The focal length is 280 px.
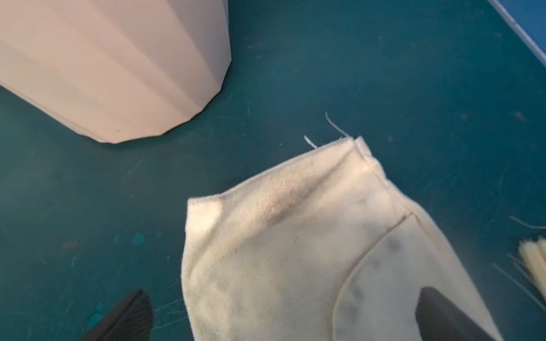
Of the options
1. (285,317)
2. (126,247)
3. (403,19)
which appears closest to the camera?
(285,317)

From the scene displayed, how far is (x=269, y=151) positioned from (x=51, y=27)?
140mm

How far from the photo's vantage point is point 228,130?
0.743 feet

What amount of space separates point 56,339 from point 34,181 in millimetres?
114

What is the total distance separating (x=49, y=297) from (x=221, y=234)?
10.9cm

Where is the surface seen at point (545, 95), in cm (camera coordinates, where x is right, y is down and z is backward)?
(21.9, -5.6, -21.9)

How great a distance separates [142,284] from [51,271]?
6.1 centimetres

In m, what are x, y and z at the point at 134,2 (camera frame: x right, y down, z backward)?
(-0.070, -0.080, -0.140)

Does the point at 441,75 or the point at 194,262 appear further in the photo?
the point at 441,75

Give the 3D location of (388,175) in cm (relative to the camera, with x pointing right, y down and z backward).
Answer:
(8.1, 0.3, -19.7)

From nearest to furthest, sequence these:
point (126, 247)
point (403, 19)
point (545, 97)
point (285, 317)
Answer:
point (285, 317)
point (126, 247)
point (545, 97)
point (403, 19)

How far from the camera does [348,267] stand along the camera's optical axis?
0.533ft

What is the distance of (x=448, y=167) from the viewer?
0.20 metres

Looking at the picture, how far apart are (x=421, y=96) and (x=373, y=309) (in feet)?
0.53

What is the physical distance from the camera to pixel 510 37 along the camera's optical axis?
0.25 m

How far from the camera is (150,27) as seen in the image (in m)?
0.15

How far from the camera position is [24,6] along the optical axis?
0.12 meters

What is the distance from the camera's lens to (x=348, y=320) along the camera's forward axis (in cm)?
15.0

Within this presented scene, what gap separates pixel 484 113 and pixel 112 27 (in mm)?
260

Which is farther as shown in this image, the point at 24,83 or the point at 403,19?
the point at 403,19

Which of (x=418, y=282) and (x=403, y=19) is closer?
(x=418, y=282)

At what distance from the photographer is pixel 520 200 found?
0.594ft

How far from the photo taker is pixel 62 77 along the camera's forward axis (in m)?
0.16
